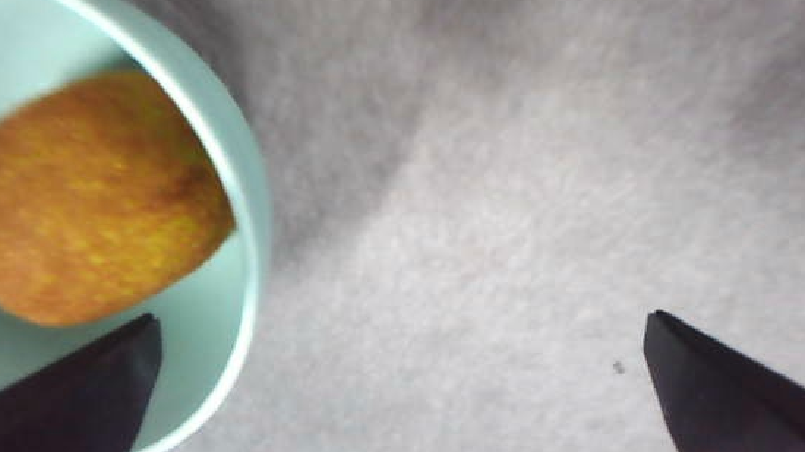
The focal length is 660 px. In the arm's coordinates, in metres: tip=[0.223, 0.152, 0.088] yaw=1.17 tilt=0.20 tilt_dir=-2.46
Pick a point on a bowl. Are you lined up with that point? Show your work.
Bowl: at (15, 31)
Going straight down, the gripper lands at: (446, 219)
Offset right in the picture ≈ -0.108 m
Offset up in the picture ≈ 0.050 m
Picture right, in the arm's axes = (cos(yaw), sin(yaw)) = (cos(1.17), sin(1.17)) = (0.390, 0.921)
Picture up, in the arm's axes = (-sin(yaw), cos(yaw)) = (-0.921, 0.390)
Move = offset right × picture right + offset up × picture up = -0.108 × (0.390, 0.921) + 0.050 × (-0.921, 0.390) = (-0.088, -0.080) m
Goal = tip + move = (0.223, 0.152) + (-0.088, -0.080) = (0.135, 0.072) m
Distance to move = √((-0.088)² + (-0.080)²) = 0.119 m
Lined up (within 0.02 m)? 0.119 ≥ 0.02, so no
